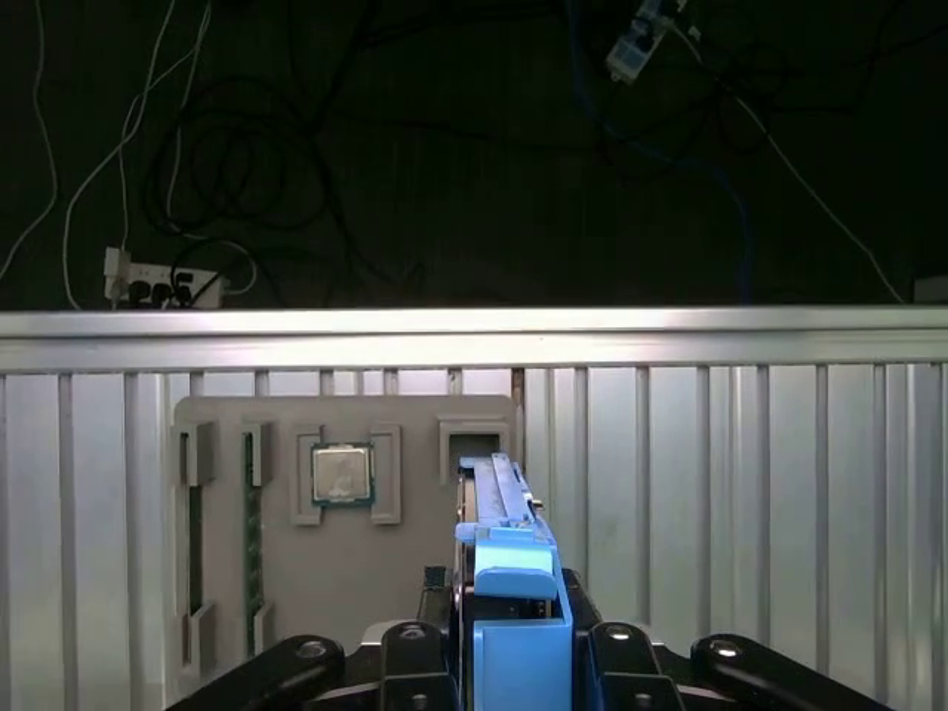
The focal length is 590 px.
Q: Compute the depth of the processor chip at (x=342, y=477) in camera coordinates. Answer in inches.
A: About 13.5 inches from the camera.
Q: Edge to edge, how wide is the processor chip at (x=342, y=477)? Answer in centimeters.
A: 3.6 centimeters, roughly.
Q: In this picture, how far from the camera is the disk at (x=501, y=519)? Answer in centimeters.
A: Somewhere near 16.6 centimeters.
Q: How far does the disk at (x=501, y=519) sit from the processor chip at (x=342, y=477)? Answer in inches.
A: I'd say 7.8 inches.
